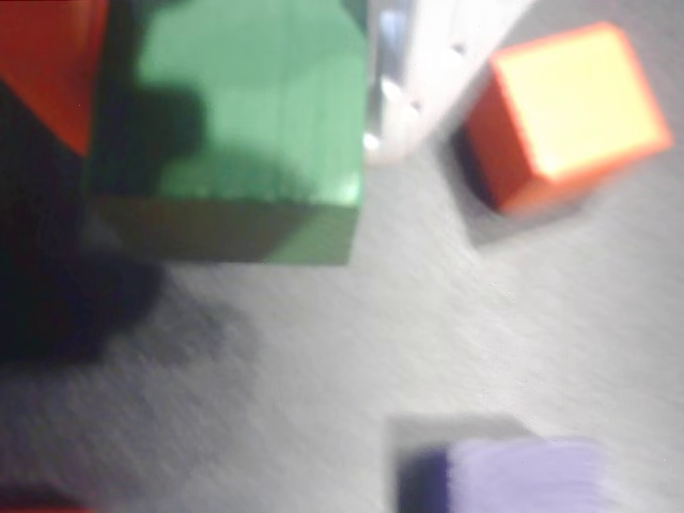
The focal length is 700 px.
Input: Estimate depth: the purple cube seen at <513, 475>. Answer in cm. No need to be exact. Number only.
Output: 9
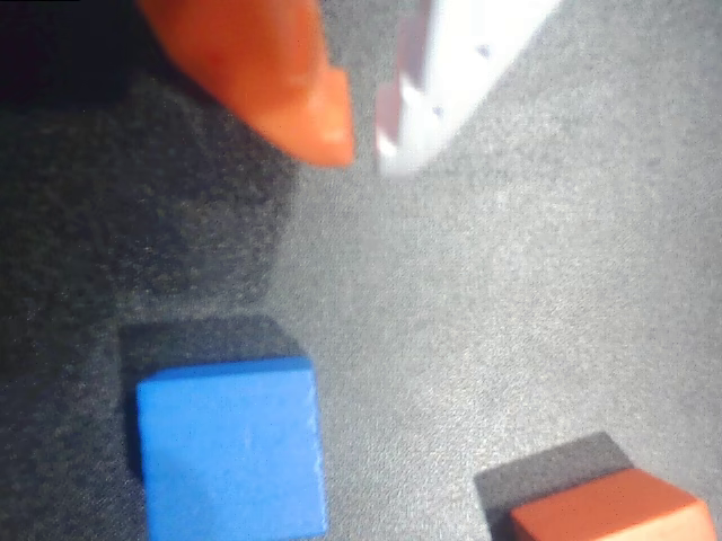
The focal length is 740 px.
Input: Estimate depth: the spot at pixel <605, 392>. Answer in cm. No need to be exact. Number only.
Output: 9
